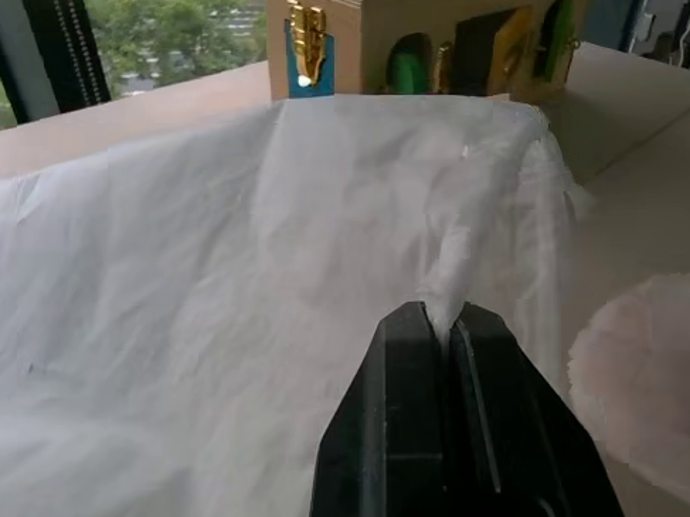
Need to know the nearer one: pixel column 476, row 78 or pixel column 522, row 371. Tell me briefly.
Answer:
That's pixel column 522, row 371.
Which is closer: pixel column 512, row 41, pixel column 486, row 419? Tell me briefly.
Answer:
It looks like pixel column 486, row 419 is nearer.
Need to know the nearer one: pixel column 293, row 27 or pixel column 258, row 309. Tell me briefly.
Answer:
That would be pixel column 258, row 309.
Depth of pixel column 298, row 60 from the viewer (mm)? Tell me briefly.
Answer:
Looks like 423 mm.
